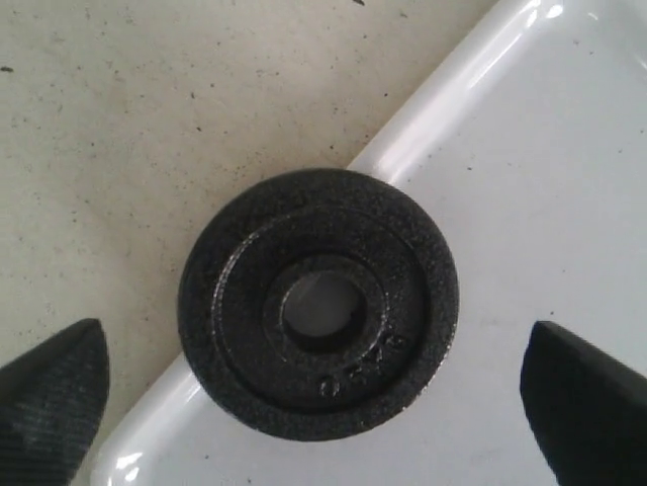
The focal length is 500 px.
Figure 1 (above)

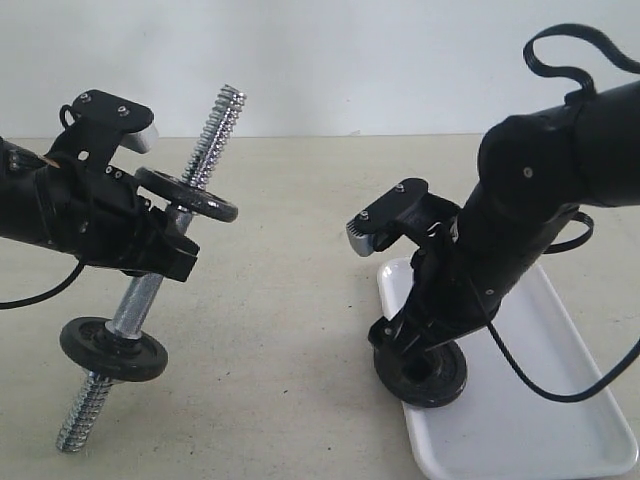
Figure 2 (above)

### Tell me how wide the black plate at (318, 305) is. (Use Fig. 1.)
8.8 cm

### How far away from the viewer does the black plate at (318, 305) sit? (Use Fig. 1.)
17.3 cm

